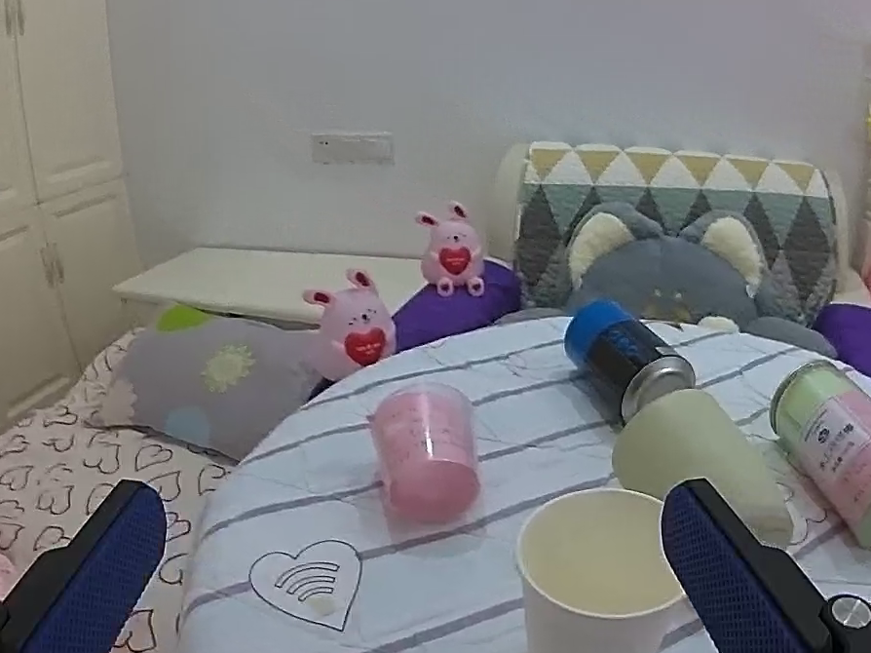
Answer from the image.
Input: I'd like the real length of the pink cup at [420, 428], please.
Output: 84 mm
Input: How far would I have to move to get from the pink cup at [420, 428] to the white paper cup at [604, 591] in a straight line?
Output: 147 mm
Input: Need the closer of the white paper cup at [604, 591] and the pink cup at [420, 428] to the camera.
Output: The white paper cup
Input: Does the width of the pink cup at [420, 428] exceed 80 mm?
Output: No
